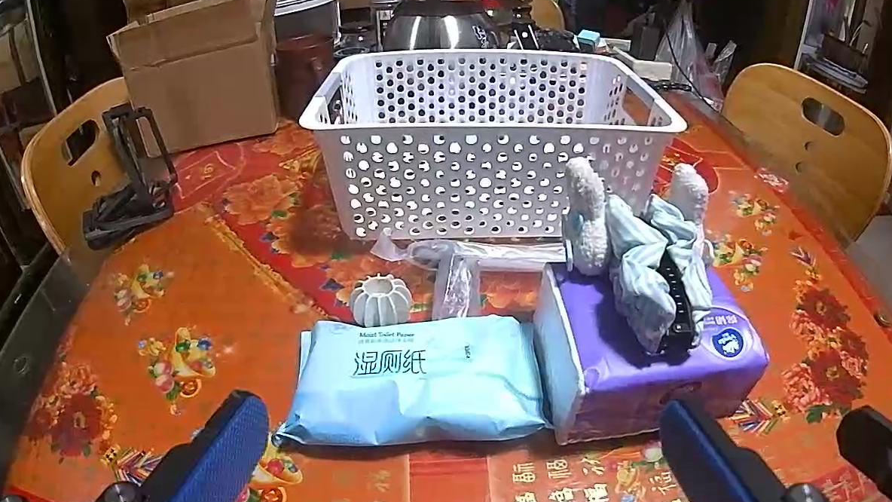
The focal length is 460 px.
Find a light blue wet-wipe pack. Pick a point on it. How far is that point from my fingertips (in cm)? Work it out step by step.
Where the fingertips would meet: pixel (463, 380), depth ≈ 13.1 cm
Light blue wet-wipe pack: pixel (413, 380), depth ≈ 25.1 cm
Ahead = object depth − fingertip depth = 25.1 − 13.1 = 12.0 cm
Right of the fingertips ≈ -2.8 cm
Down from the fingertips ≈ 3.3 cm
Distance = √(ahead² + right² + down²) = √(12.0² + (-2.8)² + 3.3²) = 12.8 cm
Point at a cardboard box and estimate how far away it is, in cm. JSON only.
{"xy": [198, 67], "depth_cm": 49.0}
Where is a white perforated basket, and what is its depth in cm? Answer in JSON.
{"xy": [492, 146], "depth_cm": 32.4}
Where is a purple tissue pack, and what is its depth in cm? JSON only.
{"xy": [650, 365], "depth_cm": 21.7}
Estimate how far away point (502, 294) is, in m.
0.364
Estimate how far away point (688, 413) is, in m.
0.094
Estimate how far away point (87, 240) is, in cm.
38.5
